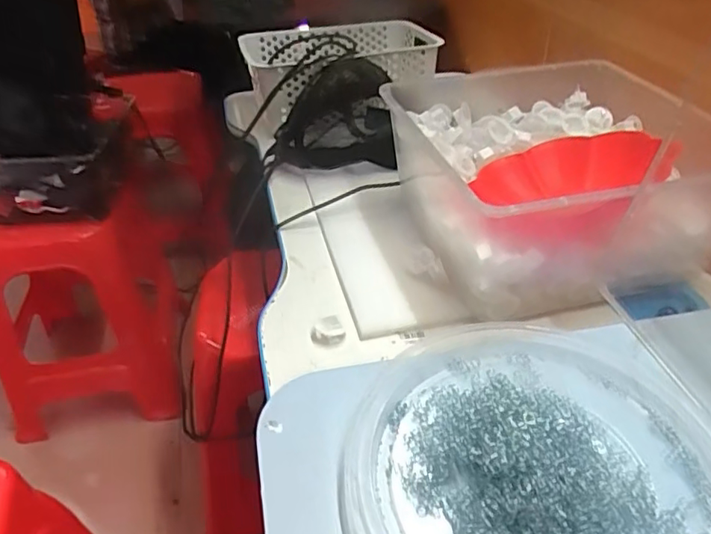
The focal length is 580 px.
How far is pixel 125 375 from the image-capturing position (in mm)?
1261

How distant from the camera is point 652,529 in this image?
331mm

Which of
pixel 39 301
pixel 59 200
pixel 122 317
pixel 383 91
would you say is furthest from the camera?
pixel 39 301

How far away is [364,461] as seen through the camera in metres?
0.363

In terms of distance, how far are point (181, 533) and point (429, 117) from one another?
899 mm

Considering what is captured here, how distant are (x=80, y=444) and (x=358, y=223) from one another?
908 mm

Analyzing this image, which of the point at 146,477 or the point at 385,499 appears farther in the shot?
the point at 146,477

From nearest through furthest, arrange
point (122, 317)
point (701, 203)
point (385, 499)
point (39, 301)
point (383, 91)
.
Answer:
point (385, 499) < point (701, 203) < point (383, 91) < point (122, 317) < point (39, 301)

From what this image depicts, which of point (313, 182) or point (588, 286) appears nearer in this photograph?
point (588, 286)

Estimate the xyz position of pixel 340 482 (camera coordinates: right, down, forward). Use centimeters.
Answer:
(-0.9, 13.0, 35.1)

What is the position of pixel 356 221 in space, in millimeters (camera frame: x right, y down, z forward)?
(1, -56, 720)

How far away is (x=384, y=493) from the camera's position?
356 mm

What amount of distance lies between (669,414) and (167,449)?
1041 mm

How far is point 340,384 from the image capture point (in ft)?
1.352

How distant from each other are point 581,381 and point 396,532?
17.8 cm

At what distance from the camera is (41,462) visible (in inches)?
48.54

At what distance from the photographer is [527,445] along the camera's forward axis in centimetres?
32.8

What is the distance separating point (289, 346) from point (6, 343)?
34.19 inches

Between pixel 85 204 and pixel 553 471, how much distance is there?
1016mm

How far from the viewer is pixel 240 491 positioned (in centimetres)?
94.9

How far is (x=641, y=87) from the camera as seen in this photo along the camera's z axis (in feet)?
2.369

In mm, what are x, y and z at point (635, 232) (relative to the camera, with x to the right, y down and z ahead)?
(247, -31, 514)

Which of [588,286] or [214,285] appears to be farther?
[214,285]
